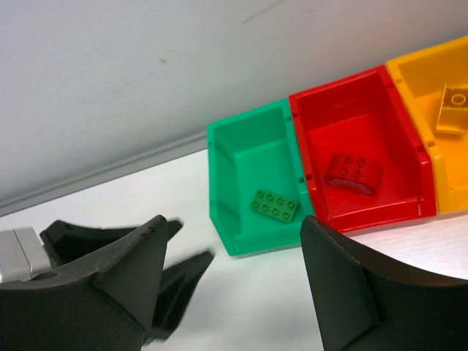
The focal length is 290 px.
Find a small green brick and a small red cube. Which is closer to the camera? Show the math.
Small green brick: pixel (268, 204), depth: about 39.5 cm
Small red cube: pixel (353, 173), depth: about 33.5 cm
Compare the depths: 33.5 < 39.5
Closer: small red cube
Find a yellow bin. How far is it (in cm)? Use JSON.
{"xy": [423, 73], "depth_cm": 34.5}
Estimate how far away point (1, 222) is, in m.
0.661
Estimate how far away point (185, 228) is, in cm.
44.9
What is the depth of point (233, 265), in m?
0.392
